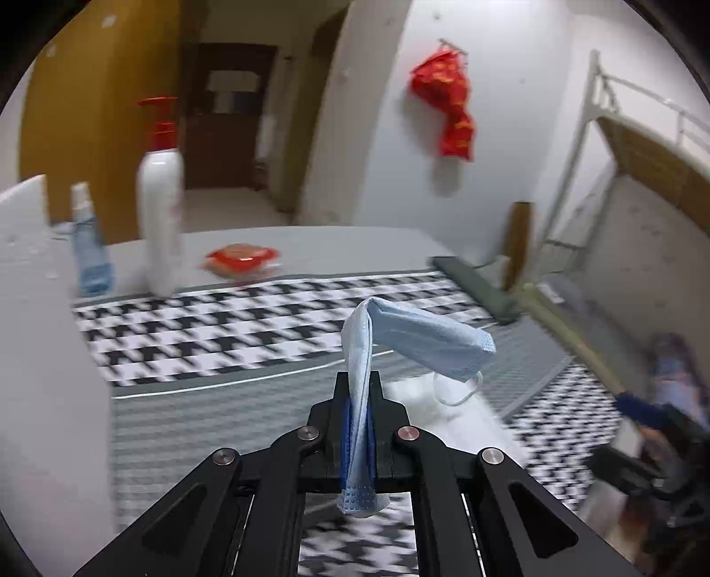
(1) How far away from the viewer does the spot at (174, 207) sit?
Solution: 19.9 cm
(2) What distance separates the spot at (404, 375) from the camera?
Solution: 23.6 cm
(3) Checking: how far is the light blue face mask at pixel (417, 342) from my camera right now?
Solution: 13.5 cm
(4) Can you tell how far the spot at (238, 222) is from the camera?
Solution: 226.2 cm
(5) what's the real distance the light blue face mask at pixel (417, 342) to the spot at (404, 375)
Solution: 11.0 cm
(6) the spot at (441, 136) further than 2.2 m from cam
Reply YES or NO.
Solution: NO
